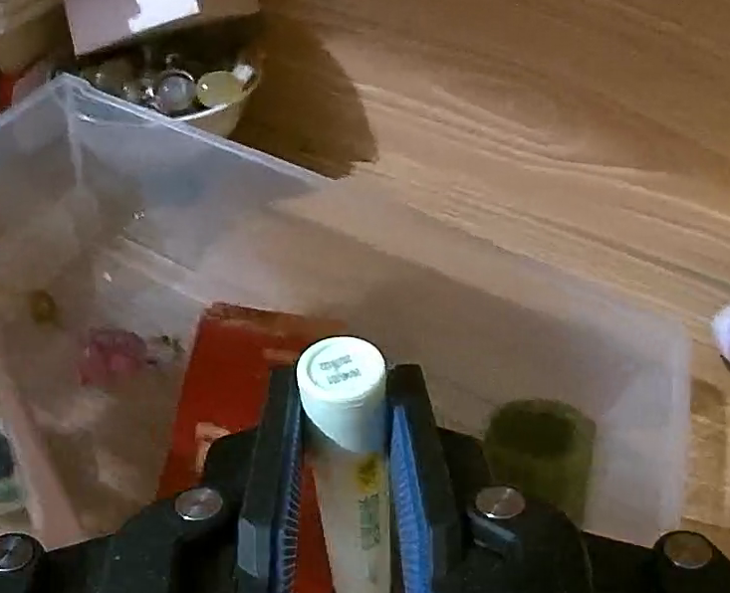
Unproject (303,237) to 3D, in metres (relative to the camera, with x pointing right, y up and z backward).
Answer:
(-0.023, 0.022, -0.225)

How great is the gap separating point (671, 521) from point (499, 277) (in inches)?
3.89

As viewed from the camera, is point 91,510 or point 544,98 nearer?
point 91,510

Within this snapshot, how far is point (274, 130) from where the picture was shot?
1.149 feet

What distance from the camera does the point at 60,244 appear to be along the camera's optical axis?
0.25m

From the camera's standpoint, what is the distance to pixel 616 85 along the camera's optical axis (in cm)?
27.2

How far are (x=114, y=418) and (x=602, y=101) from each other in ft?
0.87

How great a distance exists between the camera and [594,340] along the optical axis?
207 mm

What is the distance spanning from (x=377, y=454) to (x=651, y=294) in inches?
9.93

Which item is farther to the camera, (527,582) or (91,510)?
(91,510)

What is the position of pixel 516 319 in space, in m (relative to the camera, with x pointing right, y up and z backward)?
(0.054, -0.009, -0.214)

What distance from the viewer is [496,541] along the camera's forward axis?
7.7 centimetres

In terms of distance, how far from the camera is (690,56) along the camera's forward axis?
24.8 cm

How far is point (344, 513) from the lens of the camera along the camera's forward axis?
127mm

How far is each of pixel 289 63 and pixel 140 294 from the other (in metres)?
0.15

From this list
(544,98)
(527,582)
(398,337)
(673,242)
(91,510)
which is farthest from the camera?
(673,242)

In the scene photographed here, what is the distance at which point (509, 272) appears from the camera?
20.1cm

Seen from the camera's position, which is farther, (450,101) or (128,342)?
(450,101)

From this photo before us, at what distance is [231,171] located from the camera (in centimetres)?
21.6

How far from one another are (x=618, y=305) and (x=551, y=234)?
152mm

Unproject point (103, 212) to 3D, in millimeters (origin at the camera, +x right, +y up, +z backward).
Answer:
(-120, 37, -263)

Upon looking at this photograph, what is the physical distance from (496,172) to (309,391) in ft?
0.82

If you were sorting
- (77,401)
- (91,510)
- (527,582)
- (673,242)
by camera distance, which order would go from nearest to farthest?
1. (527,582)
2. (91,510)
3. (77,401)
4. (673,242)
